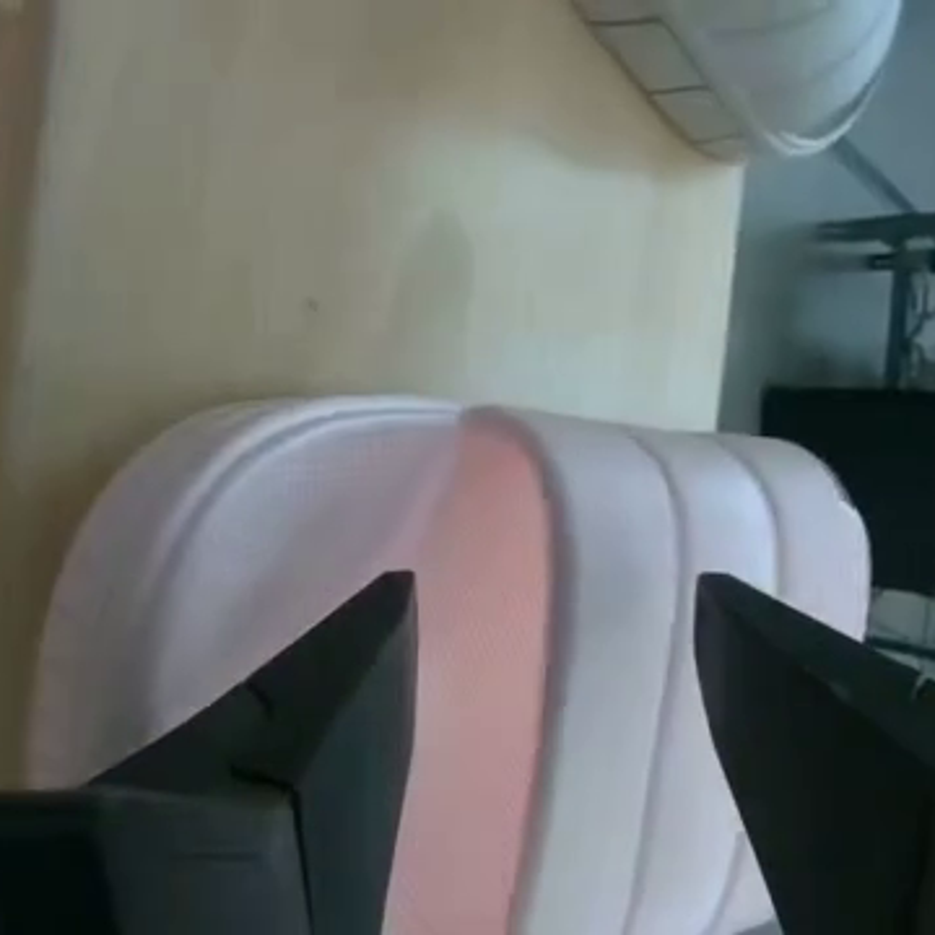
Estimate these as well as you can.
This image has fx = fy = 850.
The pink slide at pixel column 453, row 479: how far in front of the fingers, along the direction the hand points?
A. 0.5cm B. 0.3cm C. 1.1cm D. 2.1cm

D

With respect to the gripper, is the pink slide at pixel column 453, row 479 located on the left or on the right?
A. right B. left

B

